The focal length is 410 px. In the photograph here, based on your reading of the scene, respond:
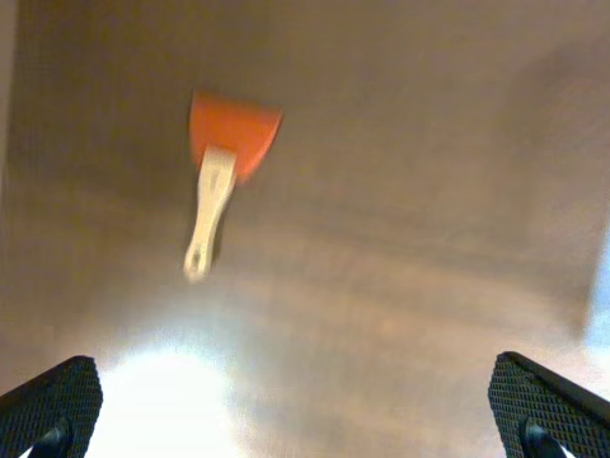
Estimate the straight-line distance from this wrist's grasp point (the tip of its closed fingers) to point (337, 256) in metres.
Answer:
0.321

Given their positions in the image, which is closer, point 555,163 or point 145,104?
point 555,163

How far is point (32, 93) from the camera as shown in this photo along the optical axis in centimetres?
48.3

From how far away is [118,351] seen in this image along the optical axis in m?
0.482

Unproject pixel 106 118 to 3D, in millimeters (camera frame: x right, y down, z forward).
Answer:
(-226, -125, 463)

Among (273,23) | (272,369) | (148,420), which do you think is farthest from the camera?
(148,420)

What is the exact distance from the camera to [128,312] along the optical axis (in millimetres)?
475

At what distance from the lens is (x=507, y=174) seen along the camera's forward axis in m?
0.373

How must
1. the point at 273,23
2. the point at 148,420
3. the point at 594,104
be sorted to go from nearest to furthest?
the point at 594,104
the point at 273,23
the point at 148,420

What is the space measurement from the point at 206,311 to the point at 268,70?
26.2cm

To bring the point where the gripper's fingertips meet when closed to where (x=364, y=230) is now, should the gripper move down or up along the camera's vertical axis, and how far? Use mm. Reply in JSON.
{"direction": "up", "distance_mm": 32}

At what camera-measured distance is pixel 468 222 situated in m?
0.384

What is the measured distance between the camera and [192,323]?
0.457 metres

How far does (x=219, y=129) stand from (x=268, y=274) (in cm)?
15.8

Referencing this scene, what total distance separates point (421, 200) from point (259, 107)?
0.185 m

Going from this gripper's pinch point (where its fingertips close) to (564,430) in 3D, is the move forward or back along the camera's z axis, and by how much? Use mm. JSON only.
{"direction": "back", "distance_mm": 24}

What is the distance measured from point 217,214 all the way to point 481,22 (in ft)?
1.004

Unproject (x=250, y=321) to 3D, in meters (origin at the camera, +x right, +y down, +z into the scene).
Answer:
(-0.058, 0.098, 0.440)

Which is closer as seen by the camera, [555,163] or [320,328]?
[555,163]

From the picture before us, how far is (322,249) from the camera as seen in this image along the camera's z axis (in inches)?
16.41

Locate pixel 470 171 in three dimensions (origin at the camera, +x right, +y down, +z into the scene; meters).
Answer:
(0.152, -0.053, 0.380)

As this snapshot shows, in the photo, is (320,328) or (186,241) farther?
(186,241)

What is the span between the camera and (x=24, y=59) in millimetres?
482

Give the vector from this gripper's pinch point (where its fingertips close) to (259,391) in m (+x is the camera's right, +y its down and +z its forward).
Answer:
(-0.046, 0.141, 0.349)

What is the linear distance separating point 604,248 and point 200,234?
37.6 centimetres

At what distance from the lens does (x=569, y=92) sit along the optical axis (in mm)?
357

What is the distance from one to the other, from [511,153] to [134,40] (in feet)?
1.329
